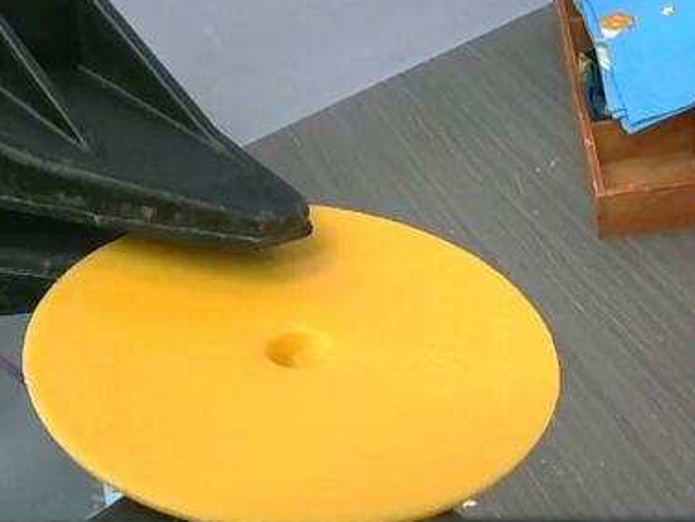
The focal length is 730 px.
Of the spot at [30, 268] and the spot at [212, 410], nearest the camera position is the spot at [212, 410].
Checking the spot at [142, 139] against the spot at [419, 519], the farther from the camera turns out to be the spot at [142, 139].
The extra depth of the spot at [240, 240] over the spot at [384, 476] is 3.4 centimeters.
